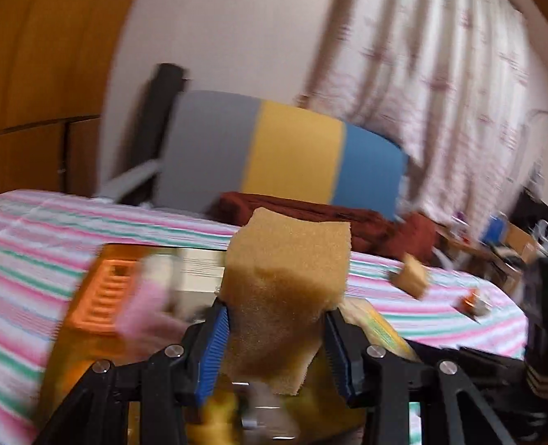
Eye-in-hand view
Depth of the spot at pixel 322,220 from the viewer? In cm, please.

100.4 centimetres

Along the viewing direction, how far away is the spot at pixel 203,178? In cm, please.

101.5 centimetres

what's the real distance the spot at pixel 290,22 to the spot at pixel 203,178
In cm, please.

95.9 centimetres

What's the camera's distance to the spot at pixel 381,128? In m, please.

1.136 metres

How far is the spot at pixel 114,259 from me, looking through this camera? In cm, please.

30.6 centimetres

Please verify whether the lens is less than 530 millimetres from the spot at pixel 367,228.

No

